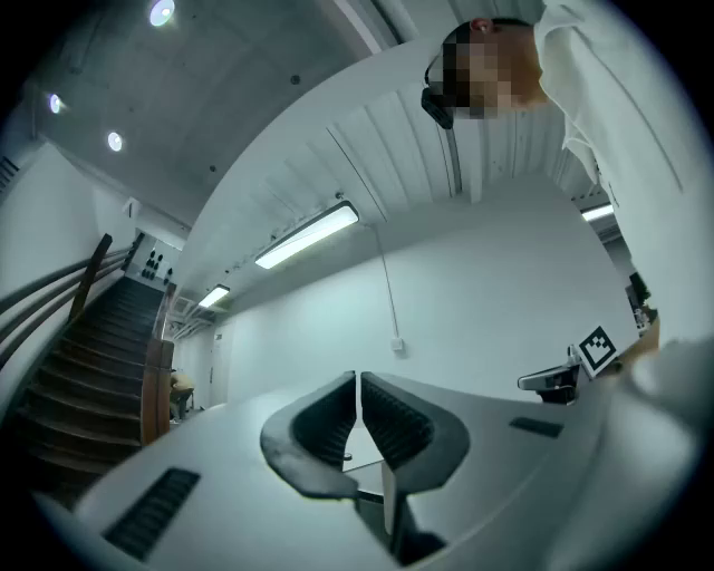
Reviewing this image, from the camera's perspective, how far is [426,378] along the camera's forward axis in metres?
1.078

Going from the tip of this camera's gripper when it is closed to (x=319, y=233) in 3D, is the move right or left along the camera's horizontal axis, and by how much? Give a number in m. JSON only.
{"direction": "left", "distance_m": 0.313}

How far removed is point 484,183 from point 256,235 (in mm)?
2604

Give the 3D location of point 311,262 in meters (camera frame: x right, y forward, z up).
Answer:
(-0.585, 2.228, 0.313)

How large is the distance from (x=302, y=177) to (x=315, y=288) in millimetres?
1209

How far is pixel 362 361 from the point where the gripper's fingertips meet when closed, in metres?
1.399

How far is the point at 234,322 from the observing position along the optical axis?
287.0 cm

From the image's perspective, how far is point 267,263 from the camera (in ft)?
5.578

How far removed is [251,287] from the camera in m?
2.884

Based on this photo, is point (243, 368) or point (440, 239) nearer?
point (440, 239)

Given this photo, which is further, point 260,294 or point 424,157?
point 260,294

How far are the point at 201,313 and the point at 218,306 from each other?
87.9cm

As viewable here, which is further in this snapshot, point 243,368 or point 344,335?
point 243,368

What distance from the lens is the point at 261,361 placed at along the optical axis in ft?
6.717

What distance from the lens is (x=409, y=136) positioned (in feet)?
3.290

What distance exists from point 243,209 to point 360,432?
218.5 centimetres

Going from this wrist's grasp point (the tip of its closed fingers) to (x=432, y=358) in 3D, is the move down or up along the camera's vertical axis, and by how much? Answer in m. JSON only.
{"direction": "down", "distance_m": 0.479}

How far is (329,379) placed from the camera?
1458 millimetres

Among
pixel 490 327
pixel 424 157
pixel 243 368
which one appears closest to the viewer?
pixel 490 327

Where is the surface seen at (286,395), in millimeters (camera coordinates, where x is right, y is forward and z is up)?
(-778, 1634, -1241)

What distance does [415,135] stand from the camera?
39.49 inches

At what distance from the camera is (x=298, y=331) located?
6.184 feet

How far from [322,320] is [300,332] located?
351 mm

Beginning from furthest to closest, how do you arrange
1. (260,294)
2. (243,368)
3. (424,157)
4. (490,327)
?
(260,294) > (243,368) > (424,157) > (490,327)

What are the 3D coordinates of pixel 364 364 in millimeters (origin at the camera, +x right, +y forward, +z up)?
(78, 1357, -668)

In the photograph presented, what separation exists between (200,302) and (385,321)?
332.6 cm

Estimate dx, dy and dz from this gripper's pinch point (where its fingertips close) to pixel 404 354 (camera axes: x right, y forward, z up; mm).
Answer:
(374, 1117, -477)
